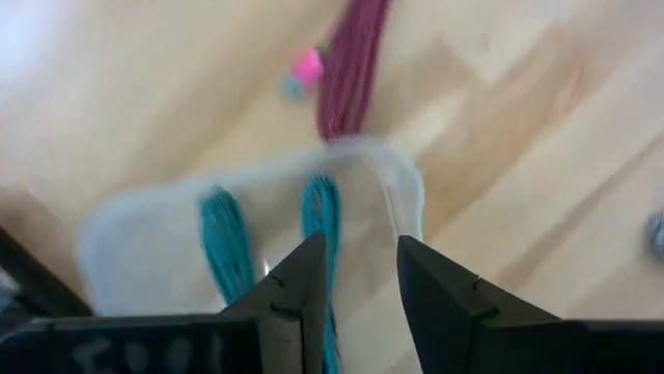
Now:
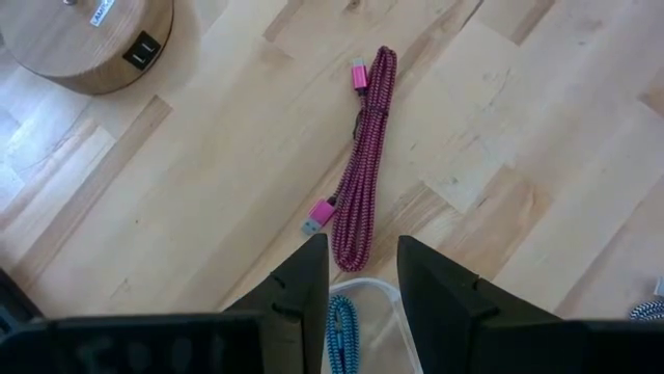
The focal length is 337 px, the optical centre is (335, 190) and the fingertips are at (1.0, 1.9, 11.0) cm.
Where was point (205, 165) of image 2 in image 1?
out of view
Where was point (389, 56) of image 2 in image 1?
out of view
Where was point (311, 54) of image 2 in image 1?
out of view
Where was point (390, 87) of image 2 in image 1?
out of view
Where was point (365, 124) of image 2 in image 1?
out of view
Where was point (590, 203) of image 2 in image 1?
[651, 84]
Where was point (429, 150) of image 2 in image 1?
out of view
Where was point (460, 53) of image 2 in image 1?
out of view
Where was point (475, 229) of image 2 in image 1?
[501, 104]
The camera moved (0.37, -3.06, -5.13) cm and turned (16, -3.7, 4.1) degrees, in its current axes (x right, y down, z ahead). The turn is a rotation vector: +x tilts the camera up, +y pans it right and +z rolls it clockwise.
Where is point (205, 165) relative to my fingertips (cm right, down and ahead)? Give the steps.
In image 1: out of view, so can't triangulate
Depth by eye ≈ 27.6 cm
Right of the camera = (x − centre x) × depth ÷ focal length = (205 − 335) × 27.6 ÷ 337 = -10.6 cm
Down from the camera = (y − centre y) × depth ÷ focal length = (165 − 190) × 27.6 ÷ 337 = -2.0 cm
From the fingertips = (right, down, depth) − fingertips = (-10.6, -2.0, 27.6) − (1.0, 1.9, 11.0) = (-11.6, -3.9, 16.6) cm
Between the fingers? no
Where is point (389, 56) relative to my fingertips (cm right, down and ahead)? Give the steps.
In image 1: out of view, so can't triangulate
Depth by eye ≈ 25.8 cm
Right of the camera = (x − centre x) × depth ÷ focal length = (389 − 335) × 25.8 ÷ 337 = 4.1 cm
Down from the camera = (y − centre y) × depth ÷ focal length = (56 − 190) × 25.8 ÷ 337 = -10.3 cm
From the fingertips = (right, down, depth) − fingertips = (4.1, -10.3, 25.8) − (1.0, 1.9, 11.0) = (3.1, -12.2, 14.8) cm
Between the fingers? no
